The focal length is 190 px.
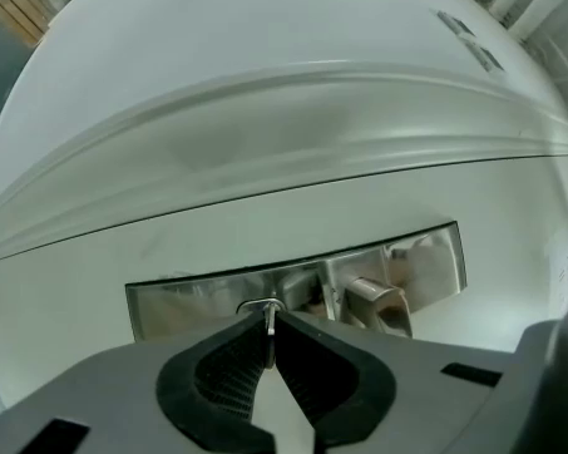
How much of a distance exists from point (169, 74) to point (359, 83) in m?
0.185

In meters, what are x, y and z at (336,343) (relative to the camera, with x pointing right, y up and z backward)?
(0.021, -0.045, -0.068)

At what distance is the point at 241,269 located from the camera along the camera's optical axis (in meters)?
0.145

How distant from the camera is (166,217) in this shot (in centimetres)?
14.7

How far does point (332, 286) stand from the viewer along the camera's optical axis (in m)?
0.144

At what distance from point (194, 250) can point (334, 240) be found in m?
0.114

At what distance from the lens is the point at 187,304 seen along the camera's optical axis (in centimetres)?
14.0

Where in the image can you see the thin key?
(270,312)

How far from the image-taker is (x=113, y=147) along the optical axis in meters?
0.135

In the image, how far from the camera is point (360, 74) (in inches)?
5.67

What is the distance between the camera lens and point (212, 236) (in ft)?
0.486

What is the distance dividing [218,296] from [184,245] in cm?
5.1

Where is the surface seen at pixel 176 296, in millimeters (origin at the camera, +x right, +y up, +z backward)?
(-89, -59, -140)

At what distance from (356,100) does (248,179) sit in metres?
0.121

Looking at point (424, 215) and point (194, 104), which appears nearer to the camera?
point (194, 104)

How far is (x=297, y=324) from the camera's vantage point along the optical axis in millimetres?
86
